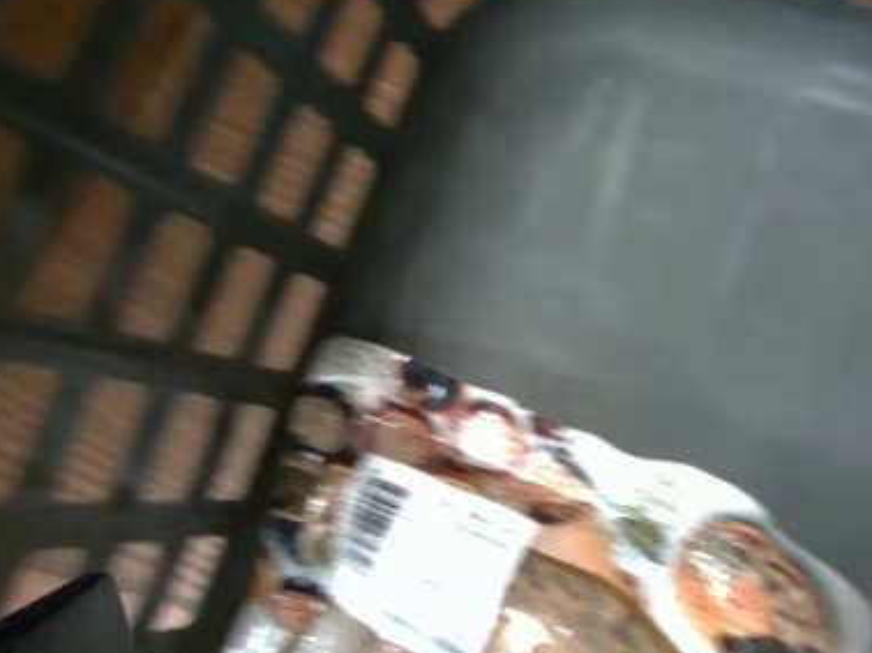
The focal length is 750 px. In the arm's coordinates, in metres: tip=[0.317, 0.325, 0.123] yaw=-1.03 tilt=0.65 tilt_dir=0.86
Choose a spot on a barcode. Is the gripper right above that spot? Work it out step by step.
Barcode: pixel (379, 497)
Spot straight below the gripper: (579, 551)
Error right in the picture ≈ -0.051 m
Error up in the picture ≈ 0.011 m
Picture right, in the arm's axes = (cos(yaw), sin(yaw)) = (cos(-1.03), sin(-1.03)) = (0.515, -0.857)
Picture up, in the arm's axes = (-sin(yaw), cos(yaw)) = (0.857, 0.515)
Move = error right × picture right + error up × picture up = -0.051 × (0.515, -0.857) + 0.011 × (0.857, 0.515) = (-0.017, 0.049) m
New position = tip + move = (0.317, 0.325) + (-0.017, 0.049) = (0.300, 0.374) m
Length of the move = √((-0.017)² + 0.049²) = 0.052 m
Lined up (within 0.02 m)? 0.052 ≥ 0.02, so no
